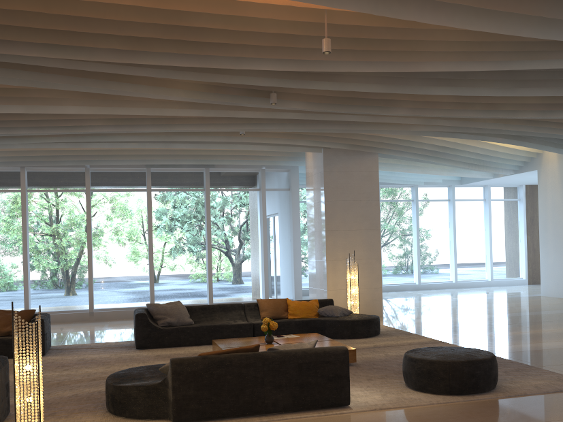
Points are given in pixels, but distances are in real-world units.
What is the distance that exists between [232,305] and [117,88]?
4518mm

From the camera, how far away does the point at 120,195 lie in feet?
46.6

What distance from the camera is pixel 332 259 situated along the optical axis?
1264 centimetres

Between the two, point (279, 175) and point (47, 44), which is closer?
point (47, 44)

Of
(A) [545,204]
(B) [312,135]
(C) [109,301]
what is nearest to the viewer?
(B) [312,135]

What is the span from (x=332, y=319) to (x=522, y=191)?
13909 mm

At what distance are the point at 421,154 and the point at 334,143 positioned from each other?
9.89ft

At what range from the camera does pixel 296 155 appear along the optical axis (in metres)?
14.2

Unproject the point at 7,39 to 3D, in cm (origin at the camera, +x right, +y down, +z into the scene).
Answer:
(-260, -162, 579)

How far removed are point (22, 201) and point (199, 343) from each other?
20.9 feet

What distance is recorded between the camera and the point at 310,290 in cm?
1364

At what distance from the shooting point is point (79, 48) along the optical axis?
618 centimetres

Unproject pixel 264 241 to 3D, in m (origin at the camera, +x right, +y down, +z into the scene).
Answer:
(-0.42, 0.76, 14.79)

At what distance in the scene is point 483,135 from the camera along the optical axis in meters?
11.8

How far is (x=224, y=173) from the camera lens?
14885 mm

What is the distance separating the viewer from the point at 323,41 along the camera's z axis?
20.4 feet

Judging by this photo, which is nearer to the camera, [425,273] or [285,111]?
[285,111]

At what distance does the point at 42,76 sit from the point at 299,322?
17.9 ft

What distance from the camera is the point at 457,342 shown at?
9.30 meters

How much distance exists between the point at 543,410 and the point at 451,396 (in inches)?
34.3

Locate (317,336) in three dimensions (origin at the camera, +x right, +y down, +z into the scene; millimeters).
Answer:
(528, 1836, 8739)

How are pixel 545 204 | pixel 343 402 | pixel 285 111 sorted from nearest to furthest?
pixel 343 402 < pixel 285 111 < pixel 545 204

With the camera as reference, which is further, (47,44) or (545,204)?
(545,204)
